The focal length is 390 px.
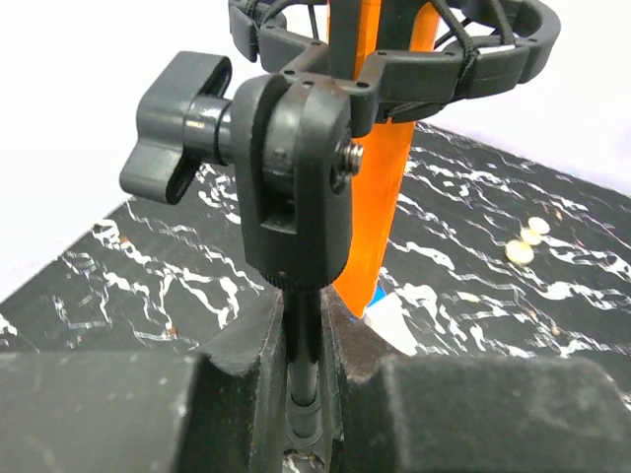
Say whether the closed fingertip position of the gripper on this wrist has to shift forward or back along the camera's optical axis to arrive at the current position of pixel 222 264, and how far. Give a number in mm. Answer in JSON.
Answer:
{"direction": "forward", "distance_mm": 263}

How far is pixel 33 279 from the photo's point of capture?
0.407 metres

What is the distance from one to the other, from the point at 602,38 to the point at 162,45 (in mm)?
468

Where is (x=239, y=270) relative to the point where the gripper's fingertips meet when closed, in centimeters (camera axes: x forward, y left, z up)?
(25.8, 7.1, -1.4)

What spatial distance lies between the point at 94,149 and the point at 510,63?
42.2cm

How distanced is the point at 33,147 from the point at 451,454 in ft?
1.450

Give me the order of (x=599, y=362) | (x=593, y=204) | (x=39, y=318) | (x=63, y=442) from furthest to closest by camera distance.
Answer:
(x=593, y=204)
(x=39, y=318)
(x=599, y=362)
(x=63, y=442)

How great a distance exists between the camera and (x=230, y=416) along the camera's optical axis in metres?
0.050

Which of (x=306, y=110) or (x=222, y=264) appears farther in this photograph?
(x=222, y=264)

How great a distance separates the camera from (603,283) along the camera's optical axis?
38.8 centimetres

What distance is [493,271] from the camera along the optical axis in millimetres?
399

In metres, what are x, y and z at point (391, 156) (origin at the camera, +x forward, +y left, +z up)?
(0.141, -0.031, 0.031)

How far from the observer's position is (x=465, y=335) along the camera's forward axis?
360 millimetres

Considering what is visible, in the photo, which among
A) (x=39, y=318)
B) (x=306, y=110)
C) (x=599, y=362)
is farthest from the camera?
(x=39, y=318)

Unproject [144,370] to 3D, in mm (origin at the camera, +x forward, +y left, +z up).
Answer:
(33, 14, -11)

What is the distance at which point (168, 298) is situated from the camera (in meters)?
0.390

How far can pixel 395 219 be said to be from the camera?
0.443 m

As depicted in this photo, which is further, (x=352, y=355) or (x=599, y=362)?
(x=599, y=362)

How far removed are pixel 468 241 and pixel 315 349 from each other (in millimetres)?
357

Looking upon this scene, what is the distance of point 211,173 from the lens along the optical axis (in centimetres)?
49.3

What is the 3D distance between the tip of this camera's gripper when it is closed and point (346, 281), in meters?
0.038

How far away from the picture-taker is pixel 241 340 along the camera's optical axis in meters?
0.085

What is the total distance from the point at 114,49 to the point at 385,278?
36.2 centimetres

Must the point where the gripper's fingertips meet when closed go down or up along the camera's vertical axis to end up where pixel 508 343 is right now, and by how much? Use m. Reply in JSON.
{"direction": "down", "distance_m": 0.078}

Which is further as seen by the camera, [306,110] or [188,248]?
[188,248]

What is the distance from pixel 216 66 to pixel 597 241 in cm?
47.9

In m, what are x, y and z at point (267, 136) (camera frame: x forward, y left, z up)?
(0.069, 0.007, 0.019)
